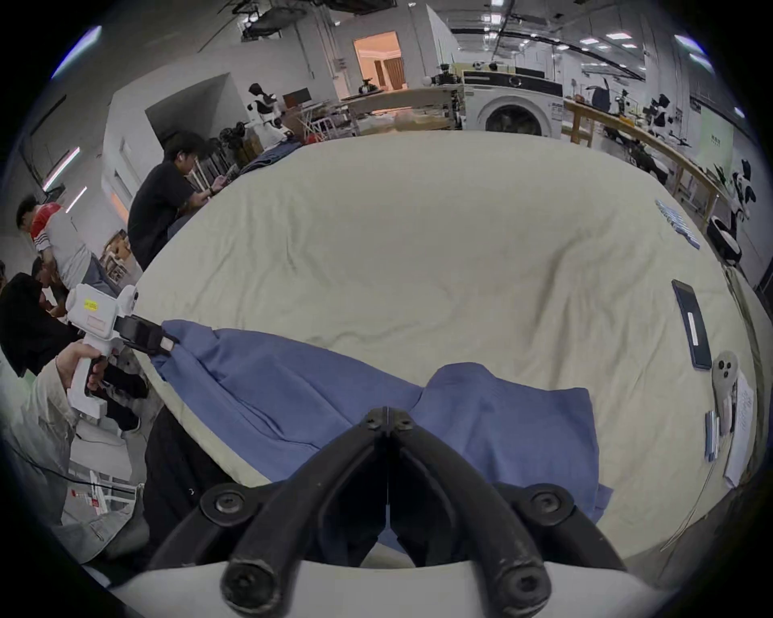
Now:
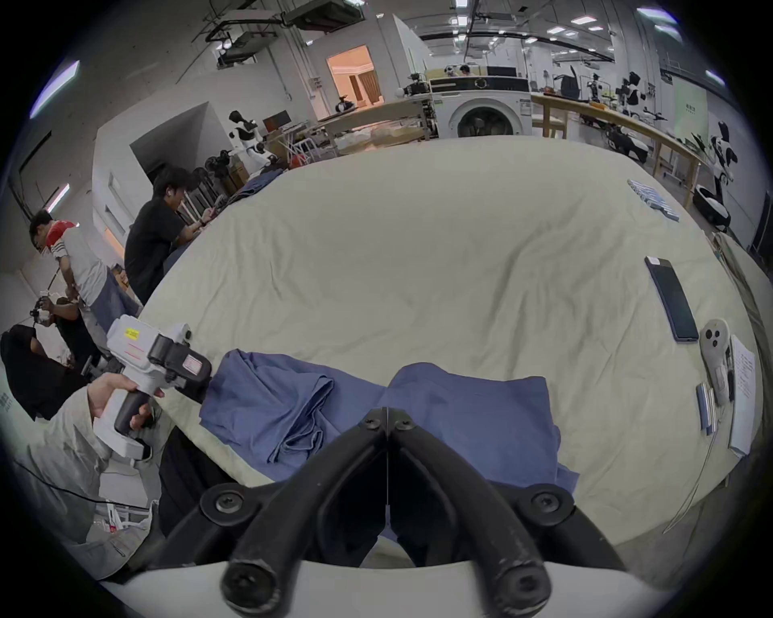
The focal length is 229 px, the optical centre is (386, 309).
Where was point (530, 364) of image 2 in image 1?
[572, 374]
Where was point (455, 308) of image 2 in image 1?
[498, 306]
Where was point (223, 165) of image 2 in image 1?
[237, 137]
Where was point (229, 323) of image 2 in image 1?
[234, 297]
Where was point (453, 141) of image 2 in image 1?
[485, 134]
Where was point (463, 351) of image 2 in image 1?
[507, 353]
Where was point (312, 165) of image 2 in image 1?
[332, 142]
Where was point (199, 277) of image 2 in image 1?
[204, 245]
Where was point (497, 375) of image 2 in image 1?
[542, 384]
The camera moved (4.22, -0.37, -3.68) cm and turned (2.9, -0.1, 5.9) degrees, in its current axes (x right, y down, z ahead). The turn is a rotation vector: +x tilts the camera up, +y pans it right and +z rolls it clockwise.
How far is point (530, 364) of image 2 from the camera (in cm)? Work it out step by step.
Match in image 1: (572, 374)
Lens distortion: too large to triangulate
Estimated depth: about 21.3 cm
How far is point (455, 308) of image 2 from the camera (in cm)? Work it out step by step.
Match in image 1: (498, 306)
Lens distortion: too large to triangulate
Estimated depth: about 28.1 cm
